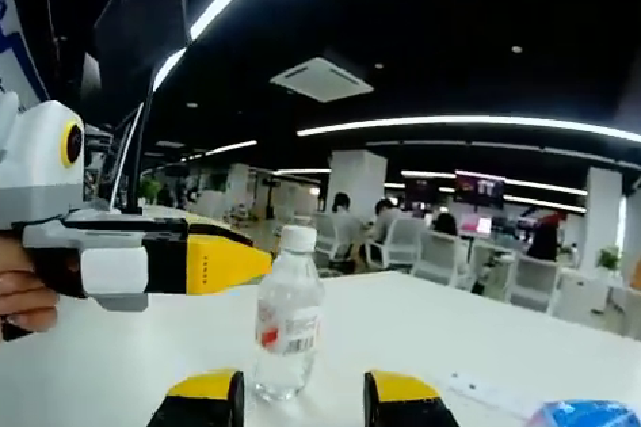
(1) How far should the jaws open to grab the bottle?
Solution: The bottle: about 6 cm.
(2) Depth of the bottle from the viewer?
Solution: It's roughly 26 cm from the lens.
